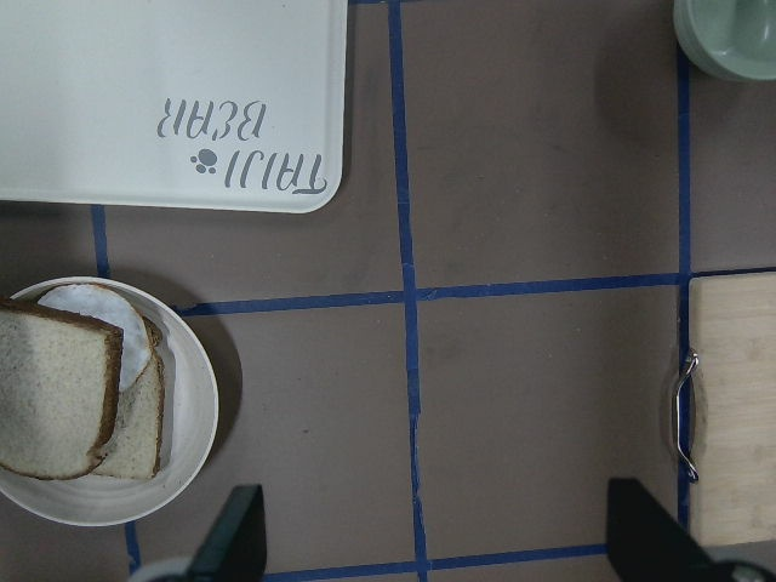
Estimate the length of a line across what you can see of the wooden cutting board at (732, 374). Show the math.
Physical span ≈ 23.5 cm
Endpoints: (732, 275), (732, 542)
Span in pixels = 542 - 275 = 267 px
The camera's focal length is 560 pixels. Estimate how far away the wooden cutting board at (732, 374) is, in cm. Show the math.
Distance = focal length × physical span / span in pixels = 560 × 23.5 / 267 = 49.3 cm
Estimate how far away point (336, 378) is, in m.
0.468
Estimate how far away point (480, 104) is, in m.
0.452
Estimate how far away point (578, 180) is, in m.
0.462
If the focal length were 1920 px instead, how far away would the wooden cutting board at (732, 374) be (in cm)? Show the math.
Distance = focal length × physical span / span in pixels = 1920 × 23.5 / 267 = 169.0 cm
